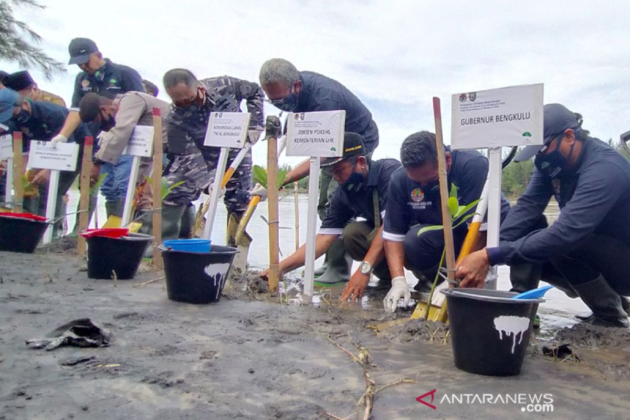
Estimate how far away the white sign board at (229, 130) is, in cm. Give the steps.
Opposite edges: (206, 130), (247, 130)
True size ≈ 31.0 cm
Size in pixels = 247 - 206 = 41 px
Focal length ≈ 520 px
Distance from the camera = focal length * true size / size in pixels = 520 * 31.0 / 41 = 393.2 cm
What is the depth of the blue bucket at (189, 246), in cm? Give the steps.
Opposite edges: (162, 245), (210, 245)
True size ≈ 28.6 cm
Size in pixels = 210 - 162 = 48 px
Distance from the camera = focal length * true size / size in pixels = 520 * 28.6 / 48 = 309.8 cm
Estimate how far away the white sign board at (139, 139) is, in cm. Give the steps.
Opposite edges: (139, 125), (139, 156)
True size ≈ 26.2 cm
Size in pixels = 156 - 125 = 31 px
Distance from the camera = focal length * true size / size in pixels = 520 * 26.2 / 31 = 439.5 cm
